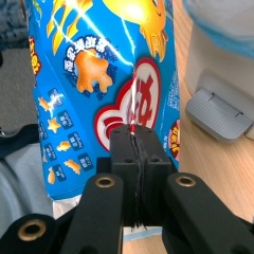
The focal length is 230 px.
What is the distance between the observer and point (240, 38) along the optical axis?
168mm

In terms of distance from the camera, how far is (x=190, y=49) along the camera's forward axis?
27.1cm

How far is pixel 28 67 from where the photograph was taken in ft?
4.065

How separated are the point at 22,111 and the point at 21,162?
86.1 centimetres

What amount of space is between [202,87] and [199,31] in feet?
0.238

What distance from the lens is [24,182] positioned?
1.003 ft

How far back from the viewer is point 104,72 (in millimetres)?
109

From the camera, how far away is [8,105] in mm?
1123

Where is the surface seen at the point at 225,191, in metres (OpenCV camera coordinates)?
(0.105, 0.068, 0.253)

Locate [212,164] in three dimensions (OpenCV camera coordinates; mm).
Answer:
(96, 43, 267)

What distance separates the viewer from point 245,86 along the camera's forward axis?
217 mm

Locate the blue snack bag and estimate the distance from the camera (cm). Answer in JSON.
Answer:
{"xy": [99, 79], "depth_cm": 11.1}

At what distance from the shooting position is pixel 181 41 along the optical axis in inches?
14.25

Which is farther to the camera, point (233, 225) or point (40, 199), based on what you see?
point (40, 199)

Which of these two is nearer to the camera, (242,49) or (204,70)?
(242,49)

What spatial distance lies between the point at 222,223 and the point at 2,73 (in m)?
1.414

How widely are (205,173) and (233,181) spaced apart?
2.9 centimetres

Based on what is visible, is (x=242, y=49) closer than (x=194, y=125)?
Yes
